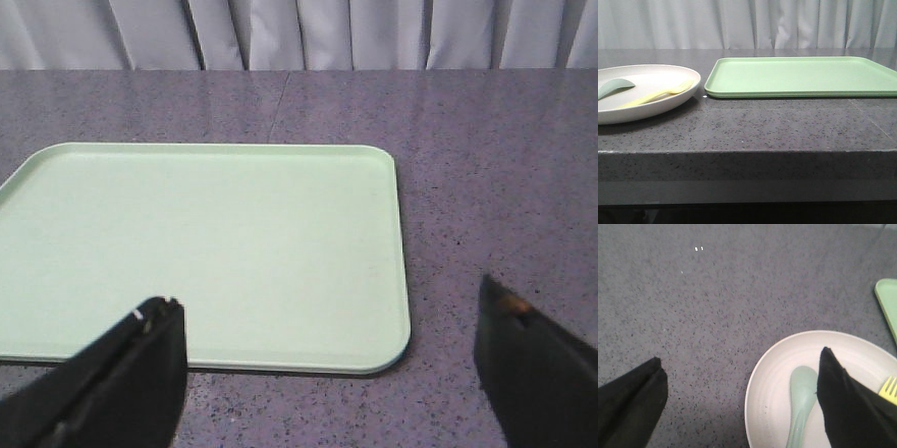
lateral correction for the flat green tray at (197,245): Left
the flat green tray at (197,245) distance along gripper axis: 28 centimetres
